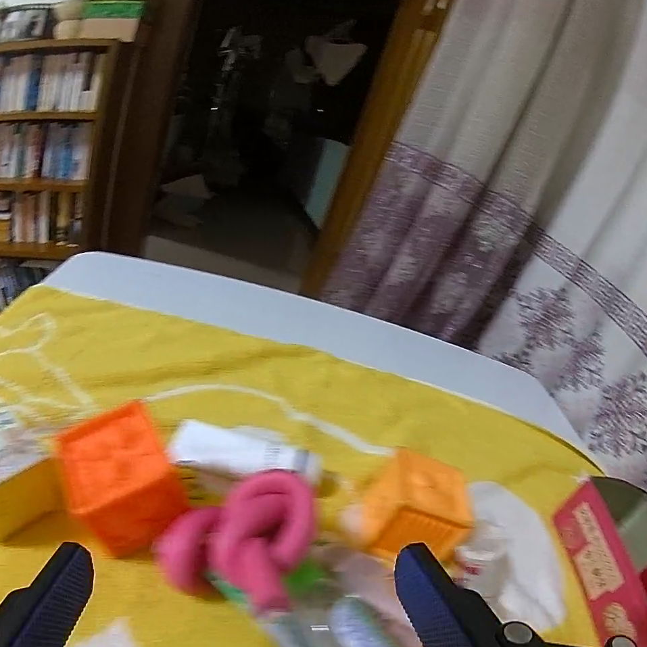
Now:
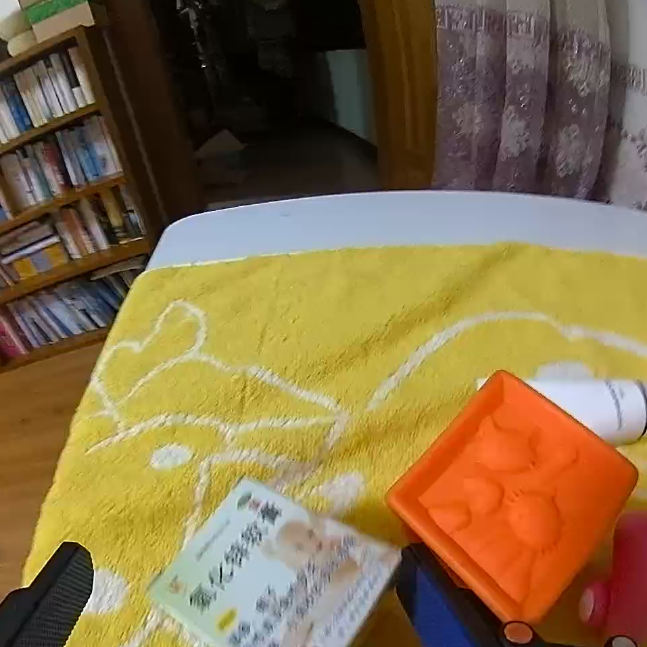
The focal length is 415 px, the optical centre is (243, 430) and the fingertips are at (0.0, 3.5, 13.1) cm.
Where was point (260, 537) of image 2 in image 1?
out of view
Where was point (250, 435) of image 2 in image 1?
[34, 403]
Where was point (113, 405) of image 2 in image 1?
out of view
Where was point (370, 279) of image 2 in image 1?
[167, 339]
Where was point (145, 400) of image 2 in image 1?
out of view
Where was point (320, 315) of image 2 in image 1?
[120, 351]
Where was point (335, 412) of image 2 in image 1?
[87, 406]
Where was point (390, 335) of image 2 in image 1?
[152, 377]
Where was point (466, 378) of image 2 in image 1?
[179, 415]
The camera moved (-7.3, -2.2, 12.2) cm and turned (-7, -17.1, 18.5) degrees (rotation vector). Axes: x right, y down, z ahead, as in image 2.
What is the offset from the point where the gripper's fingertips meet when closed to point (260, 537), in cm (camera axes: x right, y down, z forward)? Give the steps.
In image 1: out of view, so can't triangulate
Estimated depth: about 10.5 cm
Right of the camera = (x - centre x) * depth / focal length = (260 - 243) * 10.5 / 415 = 0.4 cm
Down from the camera = (y - centre y) * depth / focal length = (537 - 430) * 10.5 / 415 = 2.7 cm
From the fingertips = (right, down, depth) - fingertips = (0.4, 2.7, 10.5) - (0.0, 3.5, 13.1) = (0.4, -0.8, -2.6) cm
Between the fingers? maybe
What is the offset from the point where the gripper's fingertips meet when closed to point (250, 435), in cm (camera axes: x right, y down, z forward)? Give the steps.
In image 1: (34, 403)
Lens distortion: too large to triangulate
Estimated depth: about 18.4 cm
Right of the camera = (x - centre x) * depth / focal length = (250 - 243) * 18.4 / 415 = 0.3 cm
Down from the camera = (y - centre y) * depth / focal length = (435 - 430) * 18.4 / 415 = 0.2 cm
From the fingertips = (right, down, depth) - fingertips = (0.3, 0.2, 18.4) - (0.0, 3.5, 13.1) = (0.3, -3.3, 5.3) cm
Between the fingers? no
